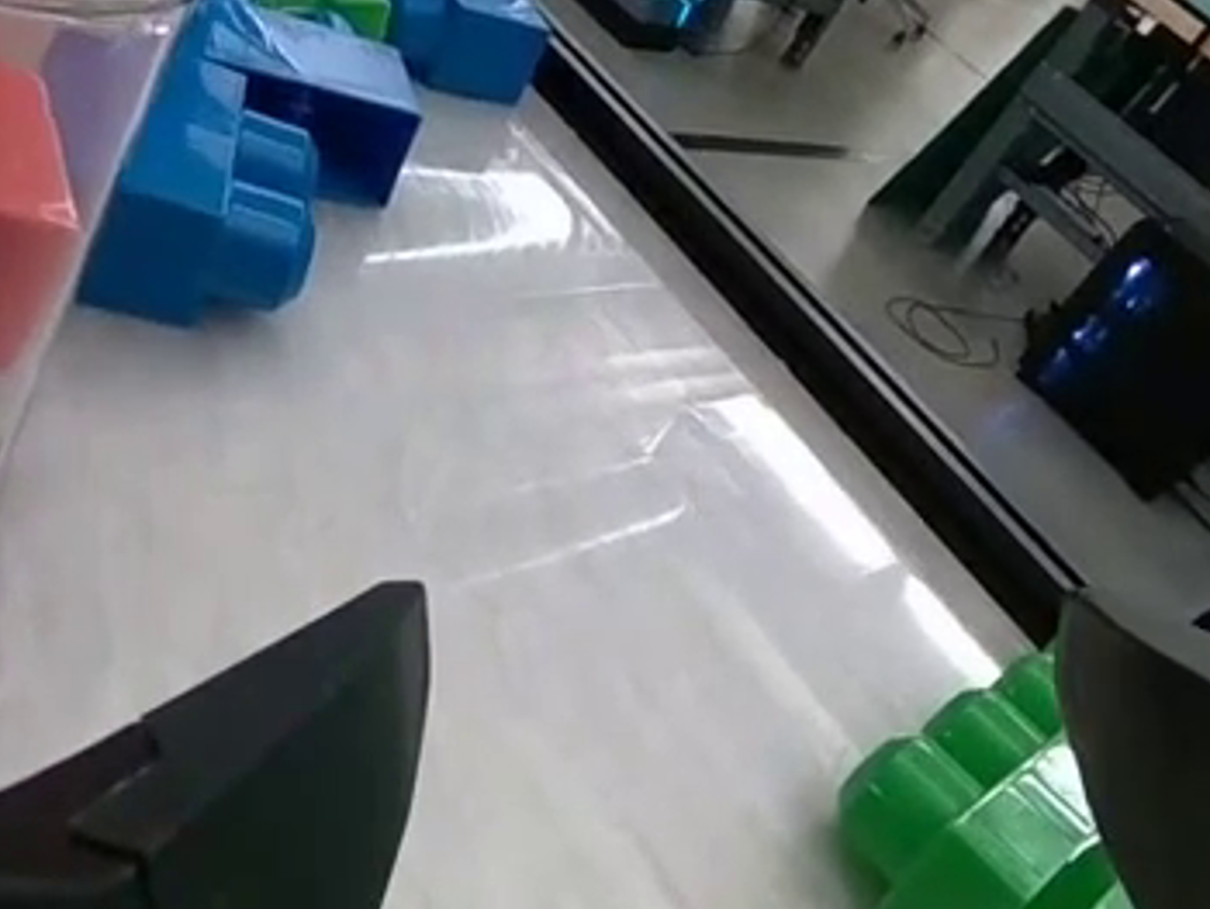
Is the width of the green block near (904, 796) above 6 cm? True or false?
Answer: False
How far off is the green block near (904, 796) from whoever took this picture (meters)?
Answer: 0.222 m
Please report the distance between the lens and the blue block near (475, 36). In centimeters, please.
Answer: 38.7 cm
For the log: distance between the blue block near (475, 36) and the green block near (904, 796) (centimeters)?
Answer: 29.1 cm
